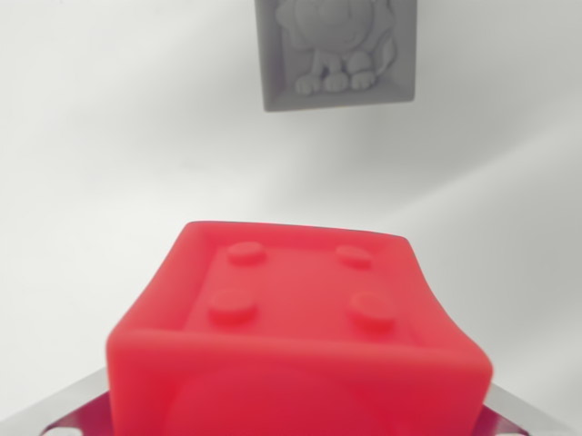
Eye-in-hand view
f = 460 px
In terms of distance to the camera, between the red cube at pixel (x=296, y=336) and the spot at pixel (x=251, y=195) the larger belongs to the spot at pixel (x=251, y=195).
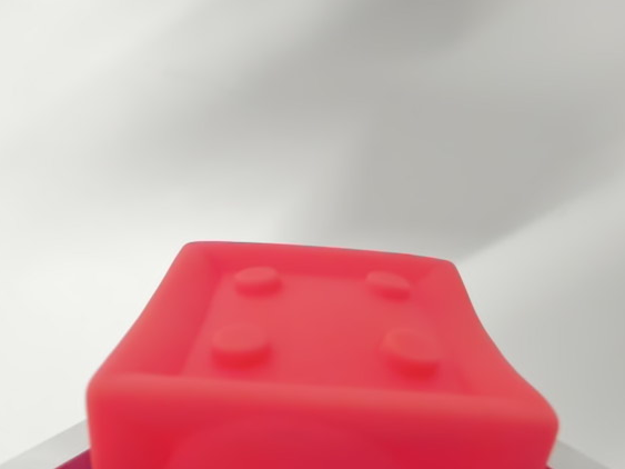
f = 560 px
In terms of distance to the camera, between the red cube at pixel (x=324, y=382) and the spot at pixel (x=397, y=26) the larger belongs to the spot at pixel (x=397, y=26).
